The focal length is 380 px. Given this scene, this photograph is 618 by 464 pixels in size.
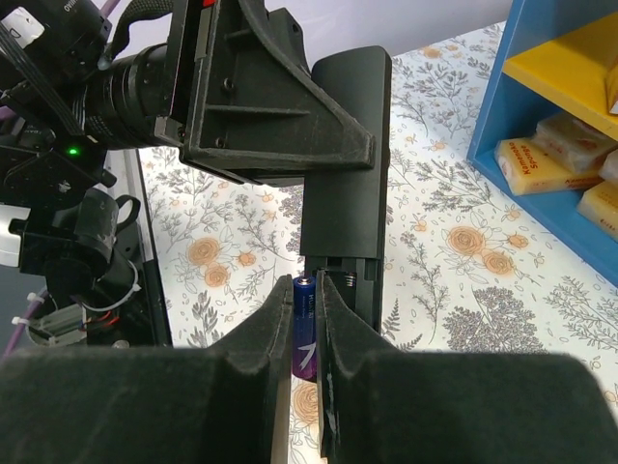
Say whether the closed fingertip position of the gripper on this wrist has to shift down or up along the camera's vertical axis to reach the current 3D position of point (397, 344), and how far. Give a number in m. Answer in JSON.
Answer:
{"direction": "down", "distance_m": 0.085}

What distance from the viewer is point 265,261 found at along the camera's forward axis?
435 millimetres

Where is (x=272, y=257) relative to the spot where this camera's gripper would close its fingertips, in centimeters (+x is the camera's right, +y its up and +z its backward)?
(-4.1, -0.5, -28.7)

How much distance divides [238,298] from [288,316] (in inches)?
12.58

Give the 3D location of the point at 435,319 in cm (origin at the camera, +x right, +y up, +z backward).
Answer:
(12.5, -8.2, -37.3)

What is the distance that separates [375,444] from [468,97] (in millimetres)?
630

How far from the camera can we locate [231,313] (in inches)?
15.77

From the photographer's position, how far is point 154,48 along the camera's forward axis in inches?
8.46

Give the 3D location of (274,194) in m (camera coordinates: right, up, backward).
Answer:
(-0.045, 0.054, -0.493)

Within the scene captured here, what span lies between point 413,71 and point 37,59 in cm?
55.9

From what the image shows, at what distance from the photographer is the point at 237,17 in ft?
0.612

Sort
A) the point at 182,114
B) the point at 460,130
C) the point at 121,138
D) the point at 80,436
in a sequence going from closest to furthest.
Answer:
the point at 80,436 → the point at 182,114 → the point at 121,138 → the point at 460,130

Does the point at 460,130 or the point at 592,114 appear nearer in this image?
the point at 592,114

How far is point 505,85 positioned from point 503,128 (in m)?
0.068

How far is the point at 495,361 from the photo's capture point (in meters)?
0.034

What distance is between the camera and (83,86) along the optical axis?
23.1cm

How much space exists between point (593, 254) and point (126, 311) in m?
0.494

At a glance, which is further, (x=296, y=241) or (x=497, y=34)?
(x=497, y=34)

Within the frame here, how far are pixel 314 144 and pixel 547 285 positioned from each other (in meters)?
0.335

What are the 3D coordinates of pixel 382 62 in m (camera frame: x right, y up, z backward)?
(0.032, 0.075, -0.163)

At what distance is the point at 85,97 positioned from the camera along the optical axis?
0.763 ft

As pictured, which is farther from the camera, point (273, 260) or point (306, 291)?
point (273, 260)

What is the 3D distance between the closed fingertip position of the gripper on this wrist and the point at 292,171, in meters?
0.066

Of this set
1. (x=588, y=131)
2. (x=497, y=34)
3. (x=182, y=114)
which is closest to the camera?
(x=182, y=114)

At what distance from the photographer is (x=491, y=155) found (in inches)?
18.69

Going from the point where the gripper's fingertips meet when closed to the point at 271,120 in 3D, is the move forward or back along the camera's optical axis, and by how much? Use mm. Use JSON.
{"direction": "forward", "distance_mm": 26}

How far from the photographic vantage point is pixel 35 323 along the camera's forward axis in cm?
41.9
